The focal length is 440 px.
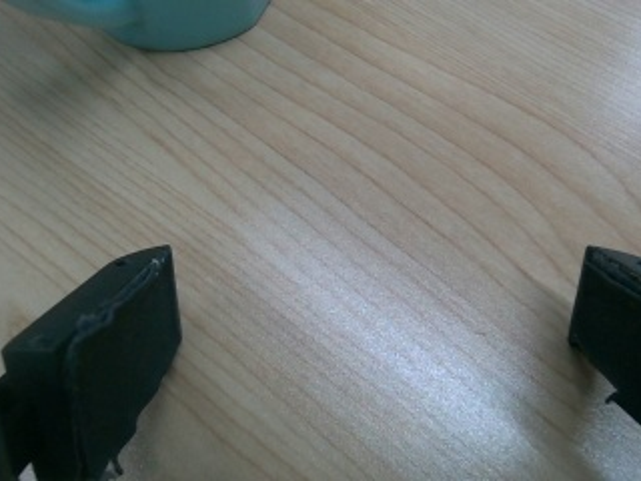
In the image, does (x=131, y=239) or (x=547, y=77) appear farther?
(x=547, y=77)

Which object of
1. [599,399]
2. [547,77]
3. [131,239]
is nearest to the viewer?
[599,399]

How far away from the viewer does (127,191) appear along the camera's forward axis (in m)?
0.120

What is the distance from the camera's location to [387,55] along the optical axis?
0.463ft

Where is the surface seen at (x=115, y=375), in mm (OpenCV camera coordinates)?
(-30, 20, 65)

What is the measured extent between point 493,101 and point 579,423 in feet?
0.299

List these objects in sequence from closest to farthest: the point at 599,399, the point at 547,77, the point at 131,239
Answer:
1. the point at 599,399
2. the point at 131,239
3. the point at 547,77

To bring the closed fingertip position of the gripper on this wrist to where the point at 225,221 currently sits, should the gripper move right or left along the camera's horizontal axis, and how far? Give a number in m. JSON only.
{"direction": "left", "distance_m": 0.038}

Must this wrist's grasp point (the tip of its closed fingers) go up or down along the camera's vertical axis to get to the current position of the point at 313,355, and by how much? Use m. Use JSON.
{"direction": "down", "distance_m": 0.019}

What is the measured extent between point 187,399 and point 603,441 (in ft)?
0.288

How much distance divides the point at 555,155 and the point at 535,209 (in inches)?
0.79

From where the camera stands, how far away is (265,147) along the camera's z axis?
0.125m

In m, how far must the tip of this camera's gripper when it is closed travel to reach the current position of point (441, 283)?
0.019

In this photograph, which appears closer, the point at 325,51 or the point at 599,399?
the point at 599,399

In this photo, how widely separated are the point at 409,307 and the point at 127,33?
0.121m

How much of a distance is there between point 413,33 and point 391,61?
0.053 ft

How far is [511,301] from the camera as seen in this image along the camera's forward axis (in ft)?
0.333

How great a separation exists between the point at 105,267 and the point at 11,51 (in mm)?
118

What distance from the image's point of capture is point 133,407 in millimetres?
70

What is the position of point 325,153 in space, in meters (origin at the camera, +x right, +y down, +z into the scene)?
(0.002, -0.025, 0.124)

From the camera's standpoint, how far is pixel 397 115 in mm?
129

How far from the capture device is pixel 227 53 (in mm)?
144

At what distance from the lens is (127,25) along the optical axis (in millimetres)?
134

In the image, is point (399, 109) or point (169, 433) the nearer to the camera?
point (169, 433)

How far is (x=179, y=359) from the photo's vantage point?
0.099 meters

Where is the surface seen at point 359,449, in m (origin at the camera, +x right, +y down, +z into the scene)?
(0.008, 0.043, 0.089)

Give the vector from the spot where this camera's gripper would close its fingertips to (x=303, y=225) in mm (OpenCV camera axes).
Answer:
(-17, -10, 1)
